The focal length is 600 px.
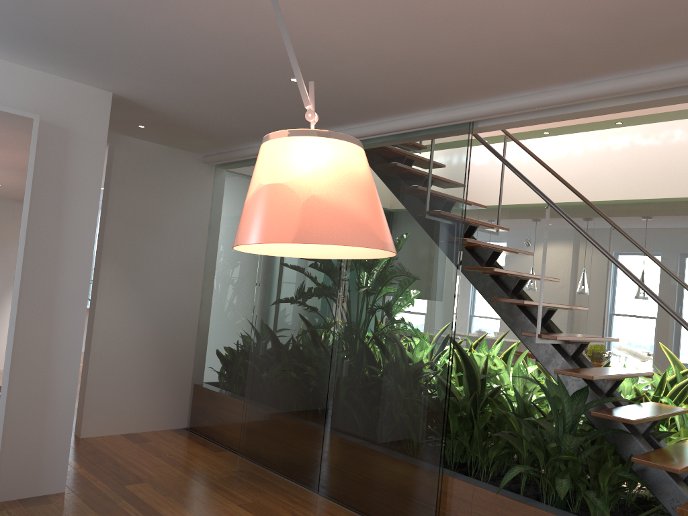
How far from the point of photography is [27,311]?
3.27 meters

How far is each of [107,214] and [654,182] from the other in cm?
430

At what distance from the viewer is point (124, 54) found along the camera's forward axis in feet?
9.51

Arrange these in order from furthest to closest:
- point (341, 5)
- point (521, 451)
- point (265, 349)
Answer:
1. point (265, 349)
2. point (521, 451)
3. point (341, 5)

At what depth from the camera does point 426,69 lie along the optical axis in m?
2.71

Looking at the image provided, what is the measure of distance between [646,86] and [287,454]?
10.0ft

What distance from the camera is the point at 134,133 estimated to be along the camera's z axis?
4.57 meters

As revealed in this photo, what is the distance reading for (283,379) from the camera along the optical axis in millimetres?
4164

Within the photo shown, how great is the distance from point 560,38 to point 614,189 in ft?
10.0

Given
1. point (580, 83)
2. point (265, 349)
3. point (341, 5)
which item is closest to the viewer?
point (341, 5)

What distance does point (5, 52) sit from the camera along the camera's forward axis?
3.03m

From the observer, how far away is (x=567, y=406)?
2.90 metres

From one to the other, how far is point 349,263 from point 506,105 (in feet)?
4.56

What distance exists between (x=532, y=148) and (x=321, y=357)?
3027 mm

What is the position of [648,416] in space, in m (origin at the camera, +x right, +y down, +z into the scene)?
(1.46, 0.76, 2.86)

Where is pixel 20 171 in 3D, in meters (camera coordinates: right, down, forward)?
(-1.70, -0.45, 3.13)

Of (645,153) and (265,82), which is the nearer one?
(265,82)

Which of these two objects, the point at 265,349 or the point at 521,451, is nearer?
the point at 521,451

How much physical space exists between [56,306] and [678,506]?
11.0ft

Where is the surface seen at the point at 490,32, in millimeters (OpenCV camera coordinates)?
(559, -862, 2277)

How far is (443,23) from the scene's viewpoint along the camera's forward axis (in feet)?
7.36

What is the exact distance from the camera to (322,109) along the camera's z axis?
11.4 ft

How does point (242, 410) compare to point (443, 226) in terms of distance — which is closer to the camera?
point (443, 226)
